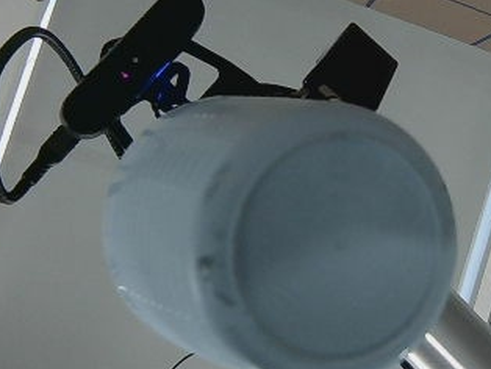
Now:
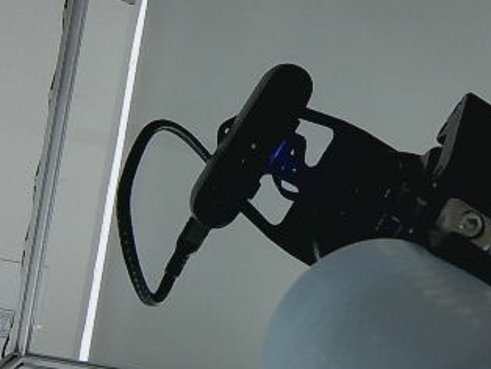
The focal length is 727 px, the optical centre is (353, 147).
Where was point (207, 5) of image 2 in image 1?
[118, 13]
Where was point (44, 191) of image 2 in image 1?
out of view
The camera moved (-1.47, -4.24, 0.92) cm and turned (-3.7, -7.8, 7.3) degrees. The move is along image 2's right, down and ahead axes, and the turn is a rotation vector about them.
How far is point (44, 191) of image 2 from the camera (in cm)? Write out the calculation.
Same point in image 1: out of view, so can't triangulate
Estimated depth: about 138.1 cm
